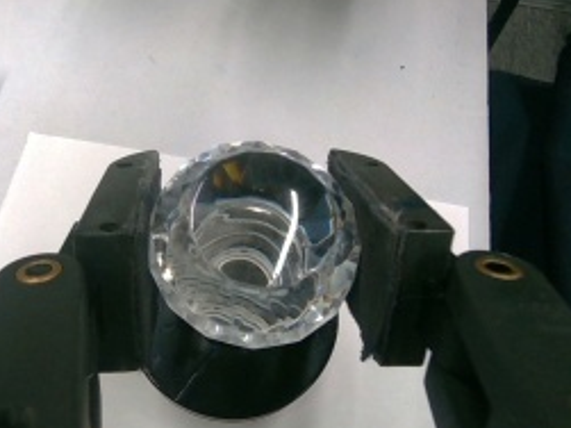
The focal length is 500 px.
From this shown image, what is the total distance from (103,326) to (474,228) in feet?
0.425

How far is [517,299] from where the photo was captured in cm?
7.4

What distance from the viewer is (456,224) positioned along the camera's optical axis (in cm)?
16.9

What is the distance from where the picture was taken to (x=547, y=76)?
1162mm

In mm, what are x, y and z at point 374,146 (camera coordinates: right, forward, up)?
(30, 177, 23)

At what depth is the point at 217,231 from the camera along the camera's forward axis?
0.081m

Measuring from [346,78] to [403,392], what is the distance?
110 millimetres

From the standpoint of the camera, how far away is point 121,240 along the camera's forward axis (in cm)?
7.4

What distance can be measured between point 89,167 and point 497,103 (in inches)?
8.90

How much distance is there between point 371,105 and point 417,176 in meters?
0.031

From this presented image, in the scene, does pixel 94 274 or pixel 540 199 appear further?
pixel 540 199

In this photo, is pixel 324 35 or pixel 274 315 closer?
pixel 274 315

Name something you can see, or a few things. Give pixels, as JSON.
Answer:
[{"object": "clear faceted crystal knob", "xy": [253, 251]}]

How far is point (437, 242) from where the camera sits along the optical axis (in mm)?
78

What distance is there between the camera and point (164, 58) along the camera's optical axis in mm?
181

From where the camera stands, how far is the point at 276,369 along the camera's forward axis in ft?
0.348

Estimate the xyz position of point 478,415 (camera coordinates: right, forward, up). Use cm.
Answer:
(2.6, 7.1, -2.8)

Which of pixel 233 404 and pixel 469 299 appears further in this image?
pixel 233 404
